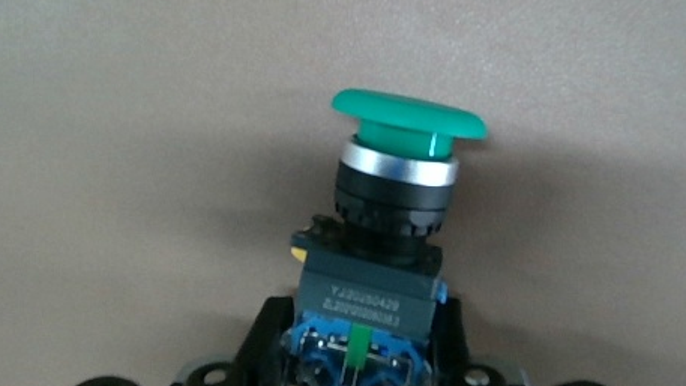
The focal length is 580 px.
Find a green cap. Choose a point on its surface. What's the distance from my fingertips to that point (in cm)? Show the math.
Where the fingertips would meet: at (364, 334), depth ≈ 16.4 cm
Green cap: at (401, 126), depth ≈ 13.9 cm
Forward = object depth − fingertip depth = 13.9 − 16.4 = -2.5 cm
Right of the fingertips ≈ 1.0 cm
Down from the fingertips ≈ -5.9 cm
Straight-line distance = √(forward² + right² + down²) = √((-2.5)² + 1.0² + (-5.9)²) = 6.5 cm
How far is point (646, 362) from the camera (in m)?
0.16
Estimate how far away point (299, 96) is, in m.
0.17
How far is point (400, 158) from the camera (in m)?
0.14
